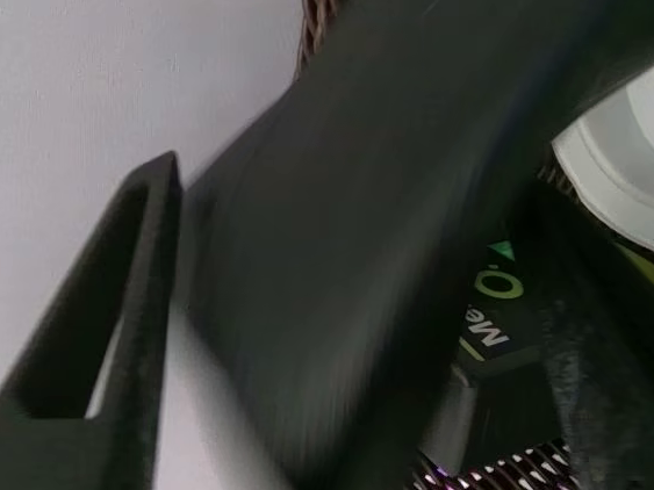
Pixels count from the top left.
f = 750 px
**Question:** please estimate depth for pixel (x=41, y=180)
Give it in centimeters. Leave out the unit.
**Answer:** 23.3

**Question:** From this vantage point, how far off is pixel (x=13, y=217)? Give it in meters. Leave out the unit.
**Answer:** 0.234

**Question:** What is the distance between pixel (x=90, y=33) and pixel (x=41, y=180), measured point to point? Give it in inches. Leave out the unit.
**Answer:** 2.0

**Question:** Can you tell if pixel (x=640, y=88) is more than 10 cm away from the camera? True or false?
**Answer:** true

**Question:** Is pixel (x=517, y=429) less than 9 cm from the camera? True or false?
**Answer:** false

